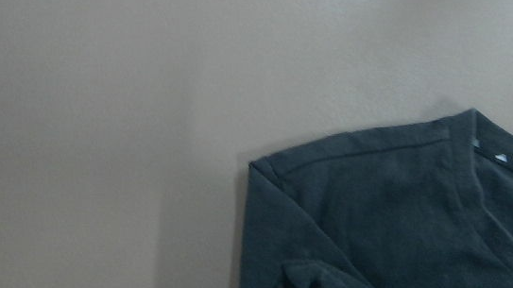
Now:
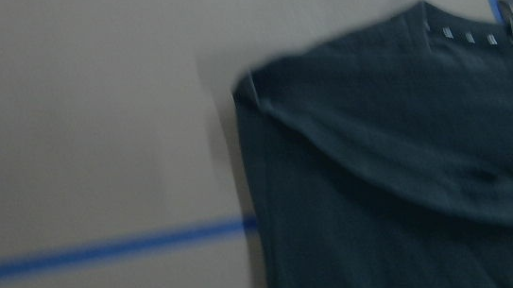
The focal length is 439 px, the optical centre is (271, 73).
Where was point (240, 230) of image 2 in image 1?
out of view
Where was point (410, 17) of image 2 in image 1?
[456, 126]
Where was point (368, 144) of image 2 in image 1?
[368, 272]
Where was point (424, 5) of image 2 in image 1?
[476, 115]
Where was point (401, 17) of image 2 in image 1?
[446, 124]
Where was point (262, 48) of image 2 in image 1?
[270, 124]
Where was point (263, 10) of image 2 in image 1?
[283, 82]
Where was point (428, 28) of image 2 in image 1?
[476, 144]
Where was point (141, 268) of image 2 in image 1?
out of view
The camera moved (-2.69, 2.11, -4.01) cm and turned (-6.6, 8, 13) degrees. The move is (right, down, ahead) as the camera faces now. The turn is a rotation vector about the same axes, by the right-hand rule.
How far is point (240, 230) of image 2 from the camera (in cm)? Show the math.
In image 1: out of view, so can't triangulate
Depth by eye ≈ 25.9 cm
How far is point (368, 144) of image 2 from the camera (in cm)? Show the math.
In image 1: (368, 272)
Lens distortion: small
With the camera's turn undone = (368, 272) rotated by (6.6, -8, -13) degrees = (337, 192)
Shift in y = 192 - 144 = 48 px
Pixels from centre = 192 - 73 = 119 px
Depth = (focal length · move down - pixels from centre · move ahead) / shift = (439 · 2.11 - 119 · (-4.01)) / 48 = (926.29 - (-477.19)) / 48 = 1403.48 / 48 = 29.2 cm
